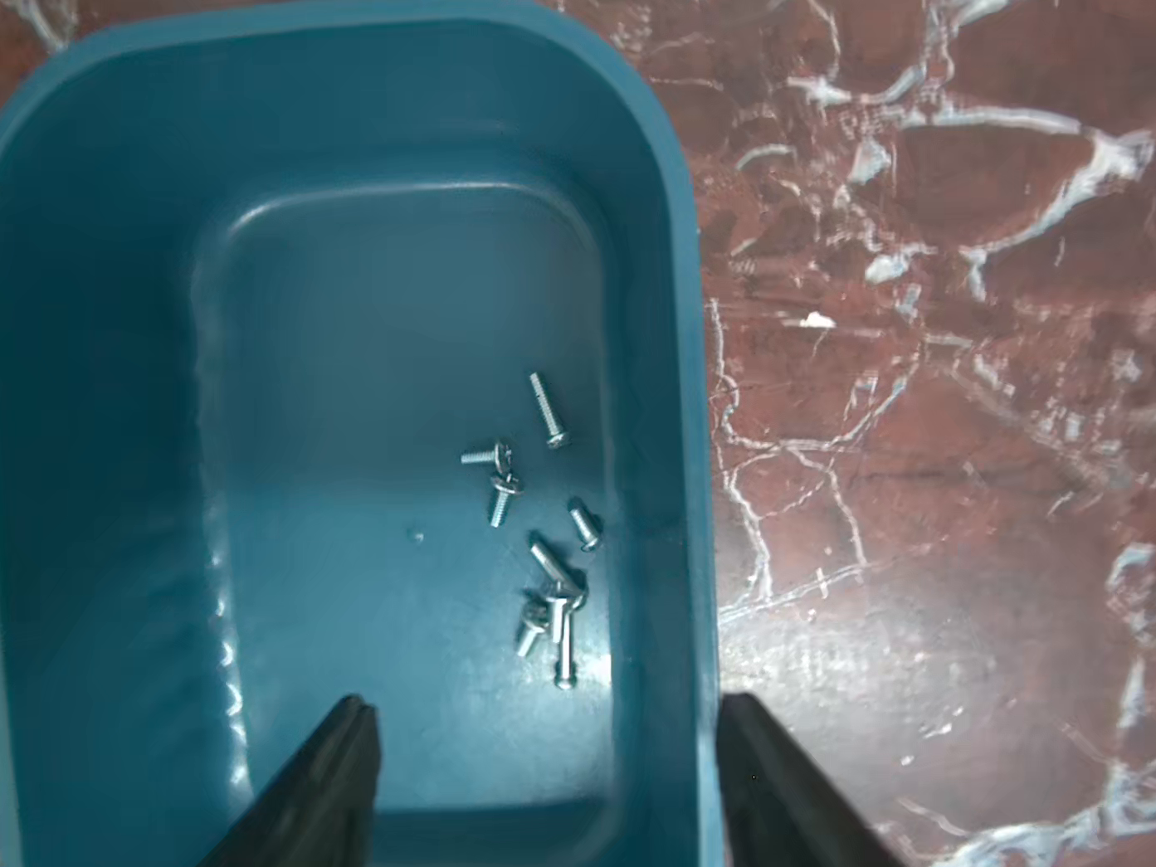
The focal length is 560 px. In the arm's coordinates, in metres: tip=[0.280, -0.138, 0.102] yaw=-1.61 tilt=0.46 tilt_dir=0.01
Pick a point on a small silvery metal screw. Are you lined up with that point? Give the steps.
Small silvery metal screw: pixel (548, 415)
Spot straight below the gripper: (549, 566)
Gap right in the image ≈ 0.000 m
Gap up in the image ≈ 0.046 m
Image right, in the arm's axes = (cos(yaw), sin(yaw)) = (cos(-1.61), sin(-1.61)) = (-0.039, -0.999)
Image up, in the arm's axes = (-sin(yaw), cos(yaw)) = (0.999, -0.039)
Move = gap right · image right + gap up · image up = 0.000 · (-0.039, -0.999) + 0.046 · (0.999, -0.039) = (0.046, -0.002) m
Goal = tip + move = (0.280, -0.138) + (0.046, -0.002) = (0.326, -0.140) m
Distance to move = √(0.046² + (-0.002)²) = 0.046 m
Lined up (within 0.02 m)? 0.046 ≥ 0.02, so no
